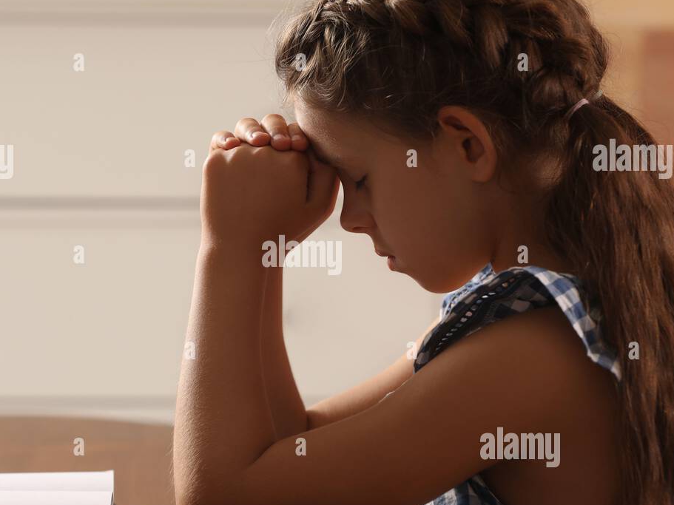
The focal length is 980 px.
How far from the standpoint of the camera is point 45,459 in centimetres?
149

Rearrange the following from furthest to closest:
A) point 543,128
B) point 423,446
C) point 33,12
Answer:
point 33,12 → point 543,128 → point 423,446

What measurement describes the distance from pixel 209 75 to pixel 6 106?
562 mm

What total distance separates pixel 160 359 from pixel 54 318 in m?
0.32

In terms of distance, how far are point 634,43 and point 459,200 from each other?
203 cm

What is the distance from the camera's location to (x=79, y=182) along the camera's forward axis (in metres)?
2.68

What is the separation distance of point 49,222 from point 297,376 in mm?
812

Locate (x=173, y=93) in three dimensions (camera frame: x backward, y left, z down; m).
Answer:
(-2.68, 0.45, -0.43)

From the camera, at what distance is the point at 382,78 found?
93 centimetres

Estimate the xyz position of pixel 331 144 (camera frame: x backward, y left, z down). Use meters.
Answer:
(-0.97, 0.01, -0.11)

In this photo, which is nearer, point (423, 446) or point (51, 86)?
point (423, 446)

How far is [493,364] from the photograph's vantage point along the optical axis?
0.81 m

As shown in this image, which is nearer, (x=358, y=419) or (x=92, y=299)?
(x=358, y=419)

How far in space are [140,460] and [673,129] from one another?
2078mm

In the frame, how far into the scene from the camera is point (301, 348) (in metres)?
2.76

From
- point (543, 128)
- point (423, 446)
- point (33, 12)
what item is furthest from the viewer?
point (33, 12)

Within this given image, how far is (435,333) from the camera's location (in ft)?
2.90

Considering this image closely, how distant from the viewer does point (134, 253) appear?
2704mm

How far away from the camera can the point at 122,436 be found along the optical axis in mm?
1255

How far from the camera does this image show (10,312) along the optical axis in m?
2.72

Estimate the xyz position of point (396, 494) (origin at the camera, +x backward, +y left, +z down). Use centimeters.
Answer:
(-80, -5, 20)

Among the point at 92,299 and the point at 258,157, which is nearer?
the point at 258,157

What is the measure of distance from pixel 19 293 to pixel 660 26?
1924 mm
